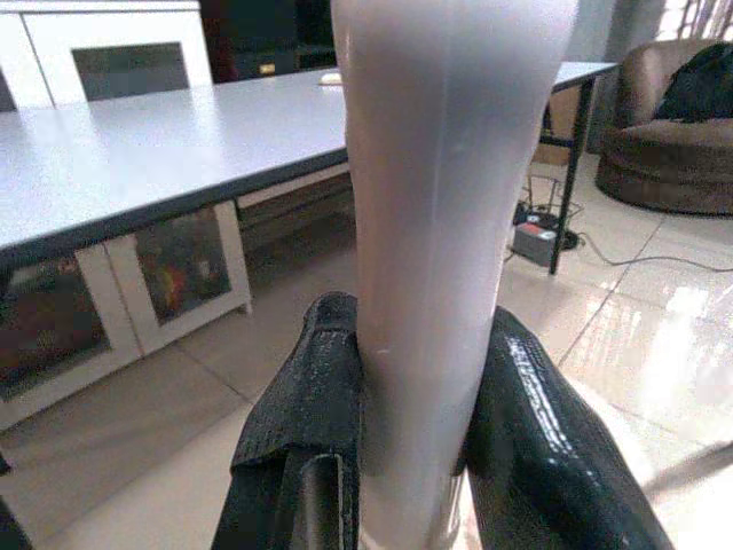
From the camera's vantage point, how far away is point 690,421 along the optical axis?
3.234 feet

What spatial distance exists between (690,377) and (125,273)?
4.489 ft

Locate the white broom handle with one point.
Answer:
(440, 230)

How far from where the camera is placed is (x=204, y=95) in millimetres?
960

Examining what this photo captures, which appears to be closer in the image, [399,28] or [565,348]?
[399,28]

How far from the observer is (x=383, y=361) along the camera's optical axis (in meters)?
0.068

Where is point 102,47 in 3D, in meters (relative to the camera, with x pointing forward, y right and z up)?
(0.997, -0.566, 0.492)

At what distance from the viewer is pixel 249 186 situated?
1.607 ft

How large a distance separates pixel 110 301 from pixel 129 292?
0.048 metres

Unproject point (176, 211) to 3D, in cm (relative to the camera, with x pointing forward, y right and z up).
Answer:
(44.3, -18.1, 6.3)

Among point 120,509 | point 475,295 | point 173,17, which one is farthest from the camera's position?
point 173,17

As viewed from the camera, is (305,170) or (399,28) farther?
(305,170)

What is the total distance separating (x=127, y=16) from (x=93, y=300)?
2.115ft

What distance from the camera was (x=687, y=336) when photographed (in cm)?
122.4

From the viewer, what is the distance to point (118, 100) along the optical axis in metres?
0.940

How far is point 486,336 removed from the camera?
0.068 m

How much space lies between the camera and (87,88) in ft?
3.226

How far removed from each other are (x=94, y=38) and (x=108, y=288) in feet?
1.804
